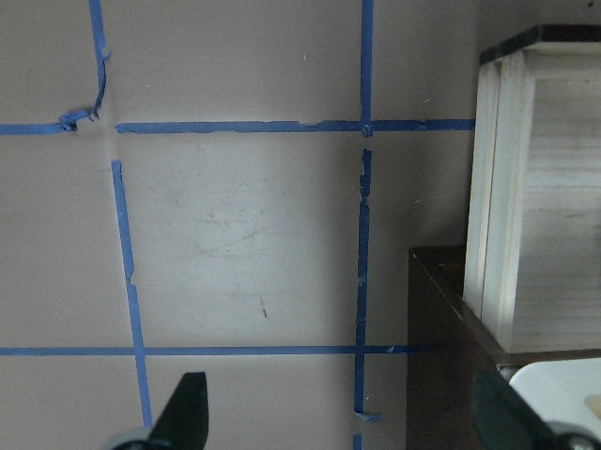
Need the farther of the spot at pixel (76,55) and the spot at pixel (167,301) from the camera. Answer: spot at pixel (167,301)
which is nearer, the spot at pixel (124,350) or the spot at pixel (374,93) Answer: spot at pixel (374,93)
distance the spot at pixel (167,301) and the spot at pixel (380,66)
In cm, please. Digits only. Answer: 32.5
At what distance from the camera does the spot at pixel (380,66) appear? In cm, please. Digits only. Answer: 40.7
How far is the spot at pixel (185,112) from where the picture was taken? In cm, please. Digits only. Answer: 42.0
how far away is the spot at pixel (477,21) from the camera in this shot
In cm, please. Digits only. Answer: 39.5
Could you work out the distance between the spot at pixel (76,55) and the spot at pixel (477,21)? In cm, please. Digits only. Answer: 36.7
